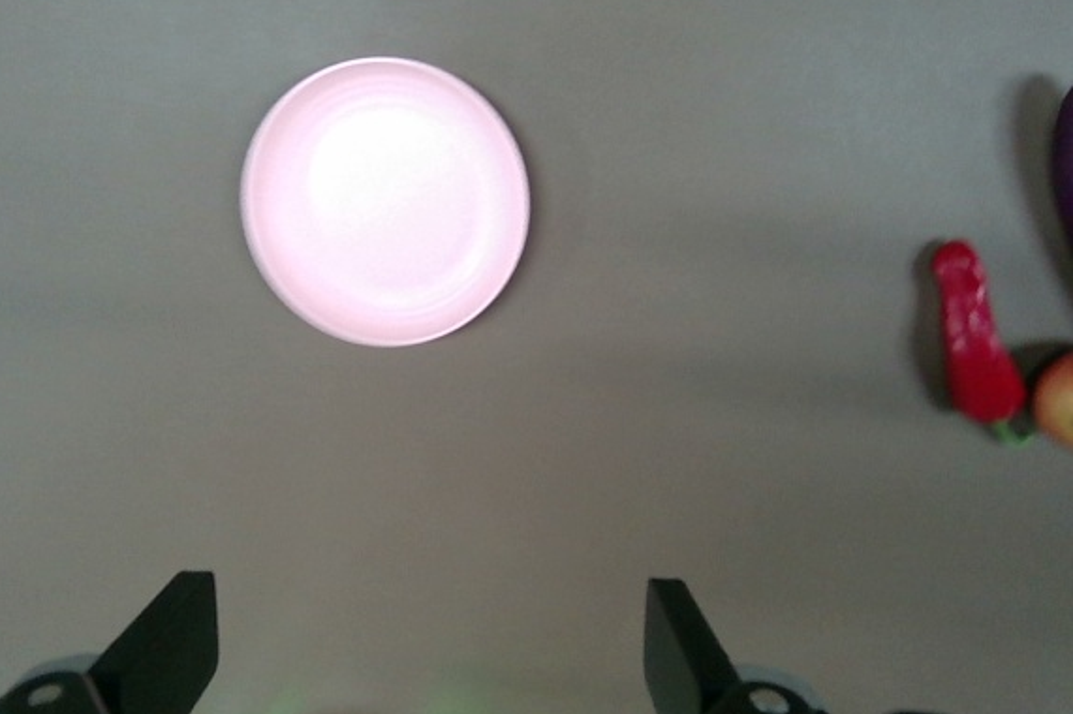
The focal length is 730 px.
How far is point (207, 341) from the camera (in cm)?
56.7
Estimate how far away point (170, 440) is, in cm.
59.5
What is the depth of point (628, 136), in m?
0.503
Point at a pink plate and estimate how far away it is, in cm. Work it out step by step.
Position in the image: (386, 196)
Edges: (243, 201), (528, 201)
Size in the image = 528 - 243 = 285 px
Actual size ≈ 20.1 cm
Distance from the camera = focal length * actual size / size in the image = 730 * 20.1 / 285 = 51.5 cm
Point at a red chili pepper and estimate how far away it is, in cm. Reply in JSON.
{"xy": [987, 388], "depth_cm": 50.4}
